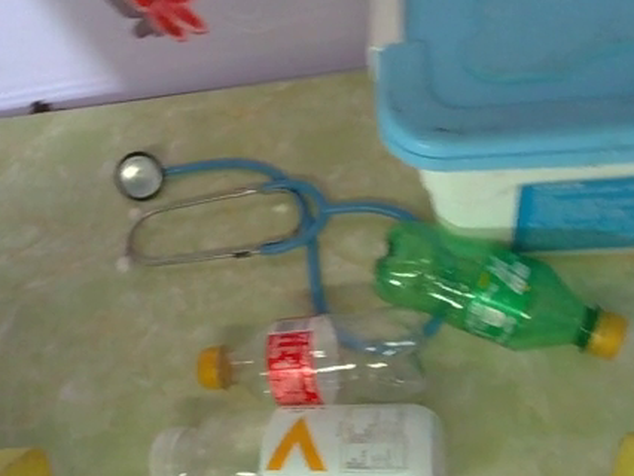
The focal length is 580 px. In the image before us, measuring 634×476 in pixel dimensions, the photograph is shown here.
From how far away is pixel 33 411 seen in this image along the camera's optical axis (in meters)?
0.469

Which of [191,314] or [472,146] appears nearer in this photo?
[472,146]

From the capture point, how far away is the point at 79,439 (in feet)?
1.470

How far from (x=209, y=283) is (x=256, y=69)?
0.234 metres

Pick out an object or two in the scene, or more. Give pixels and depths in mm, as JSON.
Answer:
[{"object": "blue stethoscope", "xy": [142, 176], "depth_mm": 532}]

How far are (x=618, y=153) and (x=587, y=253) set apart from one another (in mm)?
164

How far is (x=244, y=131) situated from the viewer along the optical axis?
55.4cm

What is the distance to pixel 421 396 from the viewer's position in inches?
15.80

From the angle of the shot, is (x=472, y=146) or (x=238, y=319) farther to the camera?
(x=238, y=319)

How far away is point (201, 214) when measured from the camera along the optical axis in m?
0.520

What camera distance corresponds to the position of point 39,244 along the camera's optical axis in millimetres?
551

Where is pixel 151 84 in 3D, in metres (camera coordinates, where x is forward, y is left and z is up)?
(0.612, 0.175, 0.162)

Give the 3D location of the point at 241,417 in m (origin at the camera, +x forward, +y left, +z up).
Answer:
(0.404, 0.052, -0.125)

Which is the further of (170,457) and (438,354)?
(438,354)

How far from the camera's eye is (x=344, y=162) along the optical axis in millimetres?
509

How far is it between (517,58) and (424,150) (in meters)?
0.069

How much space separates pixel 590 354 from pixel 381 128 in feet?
0.723

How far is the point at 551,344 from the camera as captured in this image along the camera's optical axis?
0.371 metres
